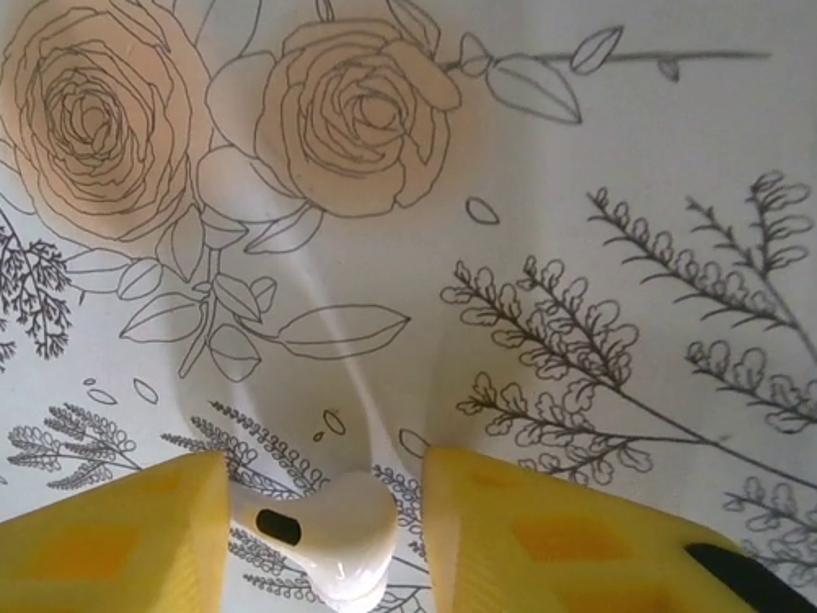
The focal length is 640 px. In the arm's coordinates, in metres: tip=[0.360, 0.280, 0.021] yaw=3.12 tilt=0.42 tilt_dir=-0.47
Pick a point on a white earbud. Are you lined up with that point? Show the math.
White earbud: pixel (336, 532)
Going straight down, the gripper lands at: (325, 480)
Error right in the picture ~ 0.003 m
Error up in the picture ~ -0.005 m
Picture right, in the arm's axes = (cos(yaw), sin(yaw)) = (cos(3.12), sin(3.12)) = (-1.000, 0.022)
Picture up, in the arm's axes = (-sin(yaw), cos(yaw)) = (-0.022, -1.000)
Move = error right * picture right + error up * picture up = 0.003 * (-1.000, 0.022) + (-0.005) * (-0.022, -1.000) = (-0.003, 0.005) m
Target = tip + move = (0.360, 0.280) + (-0.003, 0.005) = (0.357, 0.285) m
Length of the move = sqrt((-0.003)**2 + 0.005**2) = 0.006 m
Lined up (within 0.02 m)? 0.006 < 0.02, so yes
